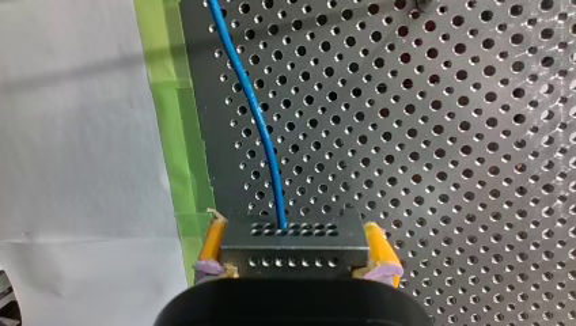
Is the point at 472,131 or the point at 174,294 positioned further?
the point at 174,294

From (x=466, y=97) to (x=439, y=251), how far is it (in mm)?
138

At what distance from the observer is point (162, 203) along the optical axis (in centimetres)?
40.6

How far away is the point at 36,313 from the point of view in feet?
1.691

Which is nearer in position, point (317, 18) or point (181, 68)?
point (317, 18)

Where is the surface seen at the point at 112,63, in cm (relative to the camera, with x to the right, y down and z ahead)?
(-16.2, -10.1, 37.4)

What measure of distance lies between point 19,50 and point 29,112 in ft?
0.198

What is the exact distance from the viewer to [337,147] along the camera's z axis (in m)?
0.354

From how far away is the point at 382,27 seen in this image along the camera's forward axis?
31.8cm

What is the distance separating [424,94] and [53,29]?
0.335m

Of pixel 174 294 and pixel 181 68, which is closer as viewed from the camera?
pixel 181 68

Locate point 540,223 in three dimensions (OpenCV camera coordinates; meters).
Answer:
(0.208, 0.041, 0.341)

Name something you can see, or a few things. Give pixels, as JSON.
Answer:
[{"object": "connector", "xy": [292, 247]}, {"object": "cable", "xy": [262, 122]}]

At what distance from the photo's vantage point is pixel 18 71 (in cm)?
40.0

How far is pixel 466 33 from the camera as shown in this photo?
308 millimetres

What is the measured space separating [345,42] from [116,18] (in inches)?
7.92

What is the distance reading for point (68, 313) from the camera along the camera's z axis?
49.2 cm

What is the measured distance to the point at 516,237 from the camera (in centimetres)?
35.1
